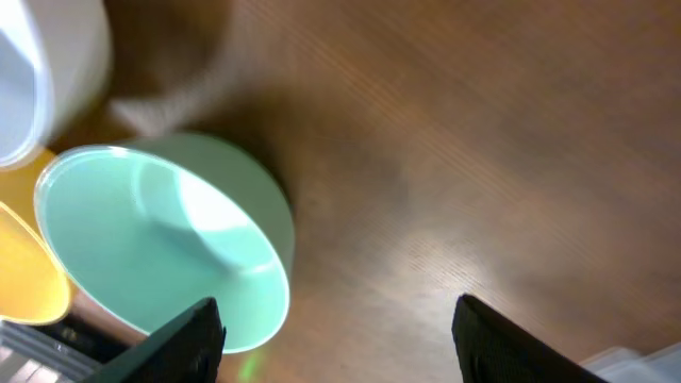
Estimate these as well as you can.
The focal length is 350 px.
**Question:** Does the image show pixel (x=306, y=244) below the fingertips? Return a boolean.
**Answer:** false

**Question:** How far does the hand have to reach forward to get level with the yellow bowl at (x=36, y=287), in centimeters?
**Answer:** 11.1cm

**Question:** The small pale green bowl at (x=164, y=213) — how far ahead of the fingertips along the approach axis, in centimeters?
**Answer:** 11.4cm

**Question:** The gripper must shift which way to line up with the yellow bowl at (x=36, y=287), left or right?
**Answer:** left

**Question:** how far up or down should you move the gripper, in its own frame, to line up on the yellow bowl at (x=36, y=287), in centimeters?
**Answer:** down by 9.0cm

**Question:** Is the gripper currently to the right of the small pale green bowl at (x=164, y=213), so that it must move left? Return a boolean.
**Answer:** true

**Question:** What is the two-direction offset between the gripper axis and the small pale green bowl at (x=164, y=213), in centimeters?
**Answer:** left by 10.9cm, down by 3.3cm

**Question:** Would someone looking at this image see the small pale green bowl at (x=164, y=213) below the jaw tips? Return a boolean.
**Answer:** false

